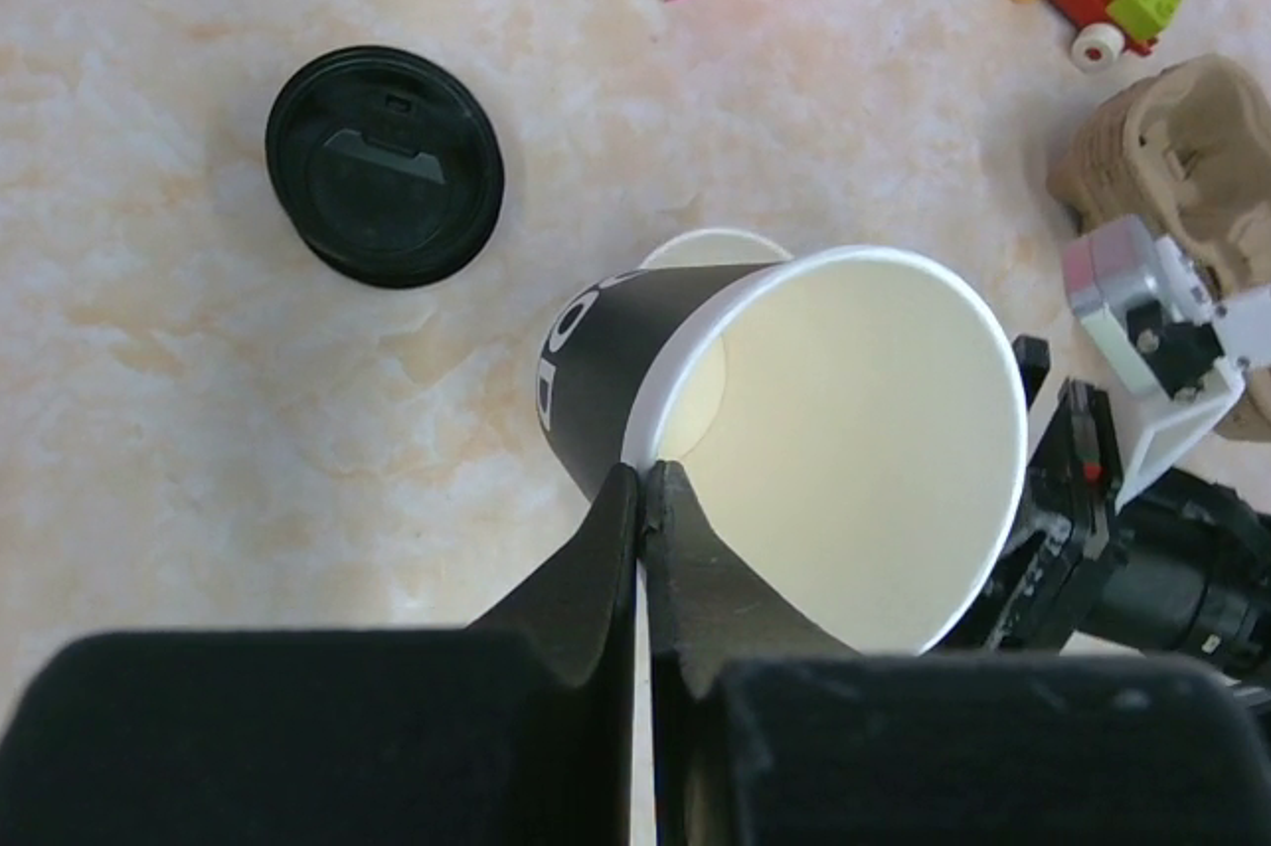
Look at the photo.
The black lid located at (384, 165) — how wide is it in reality in centimeters? Answer in JSON.
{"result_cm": 9.0}
How far away does the black lid located at (384, 165) sit from the point where this was shot in centimeters? Answer in JSON.
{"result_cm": 35.5}
